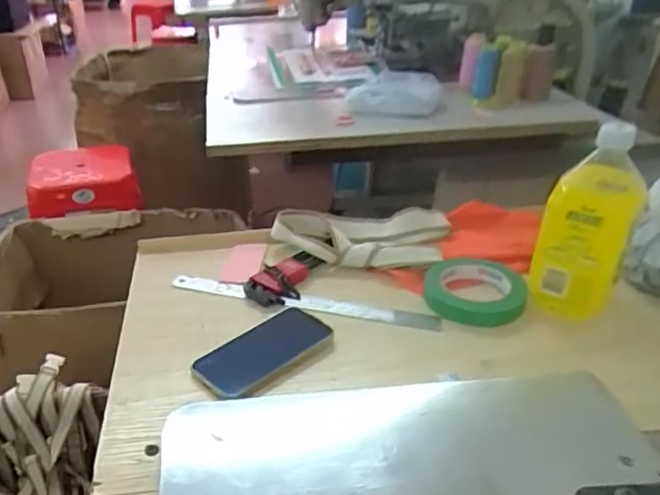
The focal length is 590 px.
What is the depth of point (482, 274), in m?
0.66
